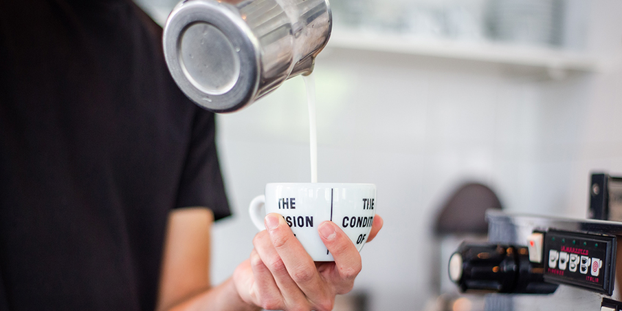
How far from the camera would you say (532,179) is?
217 centimetres

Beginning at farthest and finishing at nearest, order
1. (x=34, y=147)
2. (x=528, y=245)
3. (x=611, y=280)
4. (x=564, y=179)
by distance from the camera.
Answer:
(x=564, y=179) > (x=34, y=147) > (x=528, y=245) > (x=611, y=280)

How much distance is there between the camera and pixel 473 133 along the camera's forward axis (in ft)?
7.16

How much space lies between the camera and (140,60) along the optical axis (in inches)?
35.6

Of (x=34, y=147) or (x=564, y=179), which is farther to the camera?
(x=564, y=179)

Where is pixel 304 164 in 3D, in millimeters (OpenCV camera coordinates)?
(-27, 35, 2084)

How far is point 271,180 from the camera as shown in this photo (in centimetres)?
208

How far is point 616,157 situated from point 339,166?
964 millimetres

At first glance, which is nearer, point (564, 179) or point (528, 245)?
point (528, 245)

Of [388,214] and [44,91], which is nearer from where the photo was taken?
[44,91]

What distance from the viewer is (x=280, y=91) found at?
2.05 m

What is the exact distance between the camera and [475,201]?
1.87 m

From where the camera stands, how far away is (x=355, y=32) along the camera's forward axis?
69.6 inches

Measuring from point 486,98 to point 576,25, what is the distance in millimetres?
437

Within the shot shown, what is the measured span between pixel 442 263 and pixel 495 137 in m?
0.66

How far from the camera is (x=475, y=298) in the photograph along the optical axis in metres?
1.67

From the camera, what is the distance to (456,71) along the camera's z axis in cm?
217

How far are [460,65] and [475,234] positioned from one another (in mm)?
673

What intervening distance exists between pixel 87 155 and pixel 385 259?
147cm

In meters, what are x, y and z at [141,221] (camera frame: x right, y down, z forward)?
(-0.28, 0.11, 0.88)

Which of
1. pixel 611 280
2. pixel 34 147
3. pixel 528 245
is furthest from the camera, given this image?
pixel 34 147

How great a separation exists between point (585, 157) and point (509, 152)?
1.25 feet

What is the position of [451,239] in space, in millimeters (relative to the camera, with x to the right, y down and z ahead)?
(496, 295, 1834)
